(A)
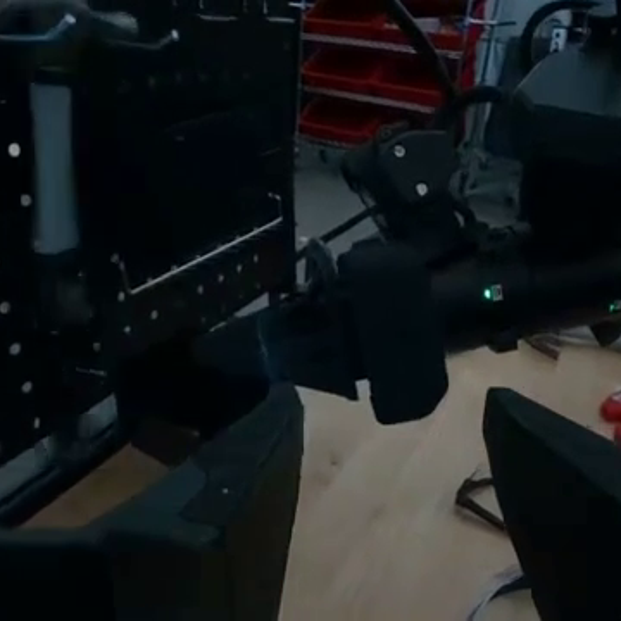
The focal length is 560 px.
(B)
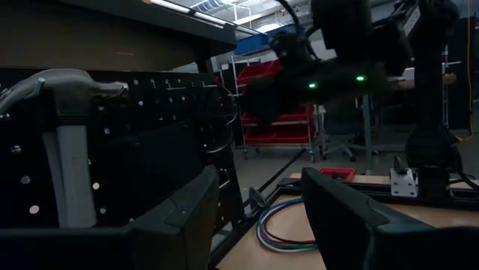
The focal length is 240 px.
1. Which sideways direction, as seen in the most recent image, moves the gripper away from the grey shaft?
Right
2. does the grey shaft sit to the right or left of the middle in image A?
Left
